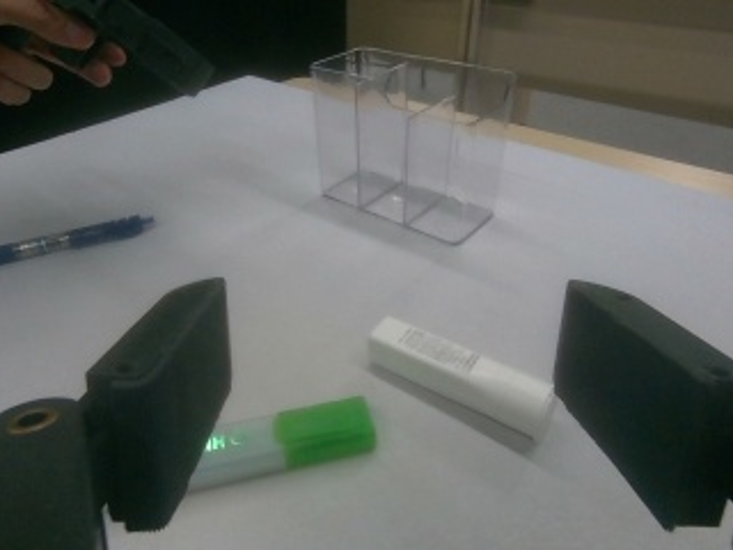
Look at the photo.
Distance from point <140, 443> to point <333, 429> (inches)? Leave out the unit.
6.0
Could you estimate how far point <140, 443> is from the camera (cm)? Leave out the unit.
6.4
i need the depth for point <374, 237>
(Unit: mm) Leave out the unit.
353
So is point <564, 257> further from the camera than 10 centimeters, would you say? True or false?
true
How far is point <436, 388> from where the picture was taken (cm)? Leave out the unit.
23.4
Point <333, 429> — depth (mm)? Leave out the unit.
209
